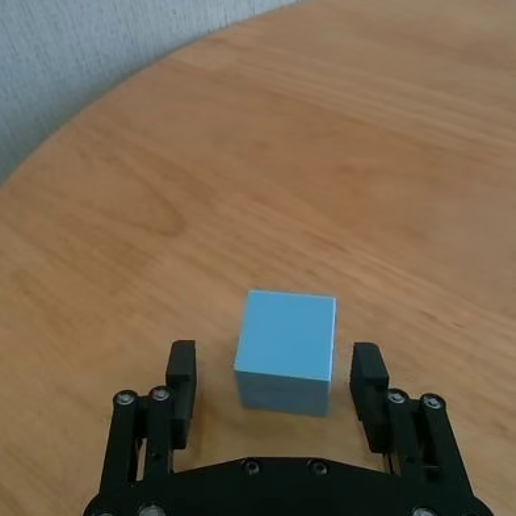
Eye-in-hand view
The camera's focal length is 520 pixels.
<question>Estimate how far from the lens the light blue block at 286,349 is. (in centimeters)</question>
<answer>16.0</answer>
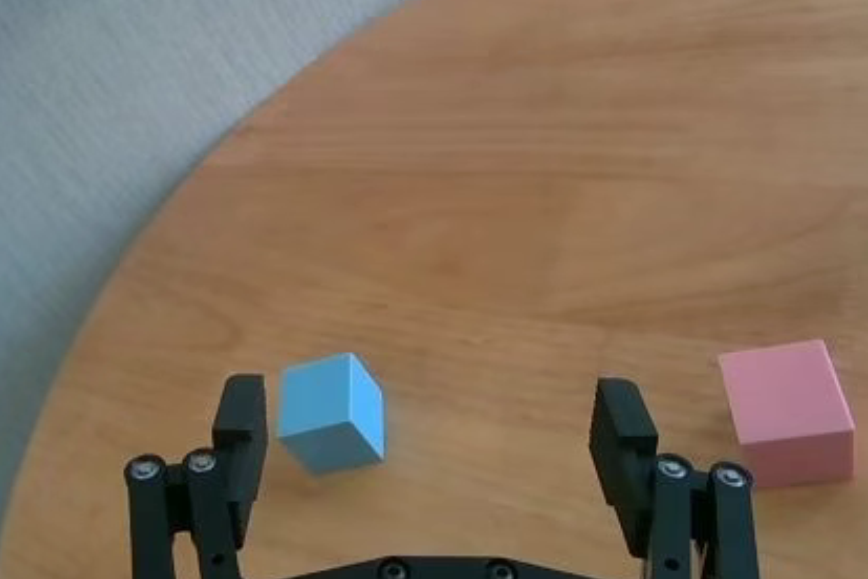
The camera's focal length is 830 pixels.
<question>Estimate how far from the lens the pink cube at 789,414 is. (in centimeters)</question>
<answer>23.1</answer>
